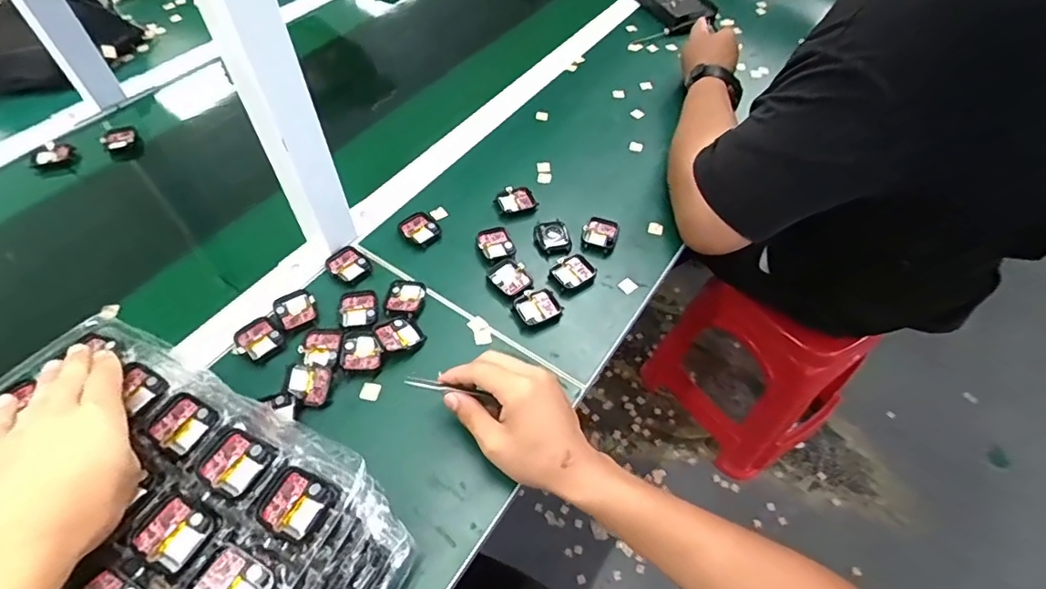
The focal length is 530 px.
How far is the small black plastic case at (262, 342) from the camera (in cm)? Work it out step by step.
Edge pixels: (235, 352), (277, 326)
Real size ~ 4.7 cm
Apparent size = sqrt((277 - 235)**2 + (352 - 326)**2) = 49 px
Depth = focal length * real size / apparent size = 530 * 4.7 / 49 = 50.8 cm
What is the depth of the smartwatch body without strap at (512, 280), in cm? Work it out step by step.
Edge pixels: (494, 287), (525, 266)
Real size ~ 3.9 cm
Apparent size = sqrt((525 - 494)**2 + (287 - 266)**2) = 37 px
Depth = focal length * real size / apparent size = 530 * 3.9 / 37 = 55.9 cm
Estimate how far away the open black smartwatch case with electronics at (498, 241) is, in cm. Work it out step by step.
Edge pixels: (478, 248), (511, 239)
Real size ~ 3.8 cm
Apparent size = sqrt((511 - 478)**2 + (248 - 239)**2) = 34 px
Depth = focal length * real size / apparent size = 530 * 3.8 / 34 = 59.2 cm
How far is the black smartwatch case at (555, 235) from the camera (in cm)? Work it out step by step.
Edge pixels: (533, 237), (571, 237)
Real size ~ 4.3 cm
Apparent size = 571 - 533 = 38 px
Depth = focal length * real size / apparent size = 530 * 4.3 / 38 = 60.0 cm
